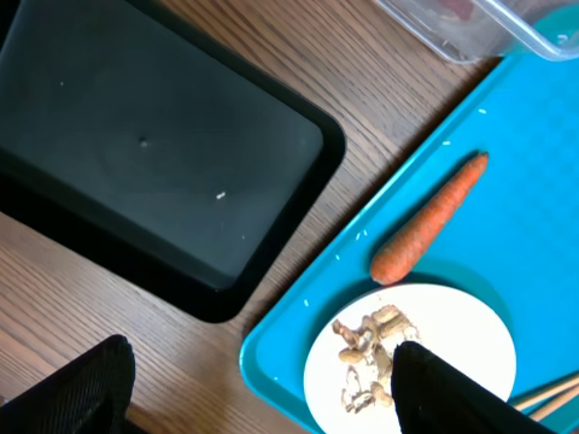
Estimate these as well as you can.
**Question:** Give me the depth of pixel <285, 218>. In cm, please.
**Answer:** 32.6 centimeters

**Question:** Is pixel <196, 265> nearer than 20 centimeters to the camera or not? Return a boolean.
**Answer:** false

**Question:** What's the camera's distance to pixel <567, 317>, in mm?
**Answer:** 367 millimeters

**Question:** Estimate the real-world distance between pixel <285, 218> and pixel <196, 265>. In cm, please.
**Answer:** 8.8 centimeters

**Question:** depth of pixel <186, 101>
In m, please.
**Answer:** 0.298 meters

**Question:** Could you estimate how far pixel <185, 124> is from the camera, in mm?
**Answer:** 303 millimeters

